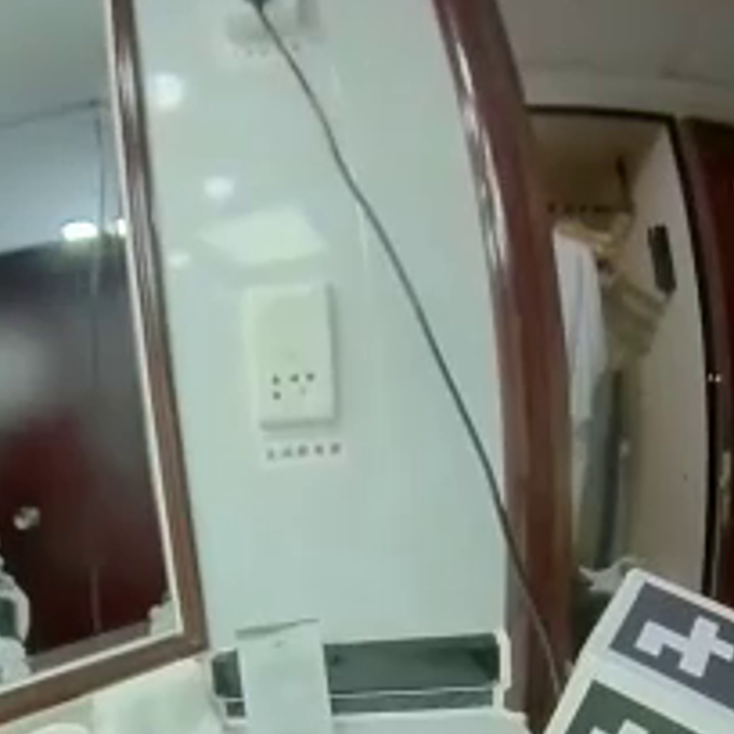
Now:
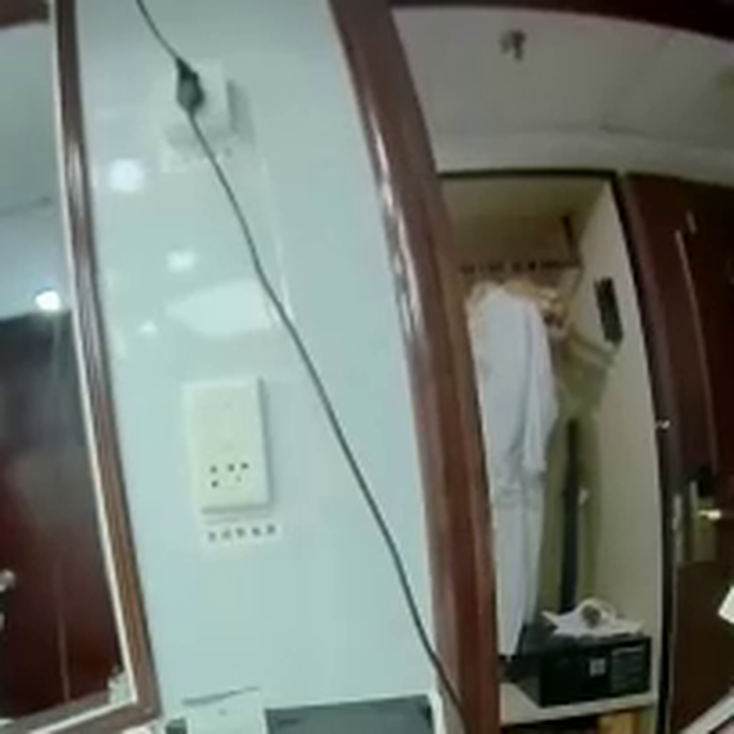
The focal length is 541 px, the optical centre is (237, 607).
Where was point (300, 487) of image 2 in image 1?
[369, 403]
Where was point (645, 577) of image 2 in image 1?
[687, 536]
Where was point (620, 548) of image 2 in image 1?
[661, 506]
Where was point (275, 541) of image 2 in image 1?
[339, 462]
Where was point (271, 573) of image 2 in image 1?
[334, 497]
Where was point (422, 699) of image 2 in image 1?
[489, 638]
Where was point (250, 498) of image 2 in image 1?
[314, 412]
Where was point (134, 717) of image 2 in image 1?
[181, 649]
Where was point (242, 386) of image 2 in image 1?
[310, 292]
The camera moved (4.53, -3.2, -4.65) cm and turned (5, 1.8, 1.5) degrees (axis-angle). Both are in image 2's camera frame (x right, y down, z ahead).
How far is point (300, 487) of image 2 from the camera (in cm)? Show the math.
Same point in image 1: (369, 403)
Lens distortion: too large to triangulate
Estimated depth ≈ 61.9 cm
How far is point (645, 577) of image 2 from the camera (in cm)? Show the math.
Same point in image 1: (687, 536)
Lens distortion: too large to triangulate
Estimated depth ≈ 160.3 cm
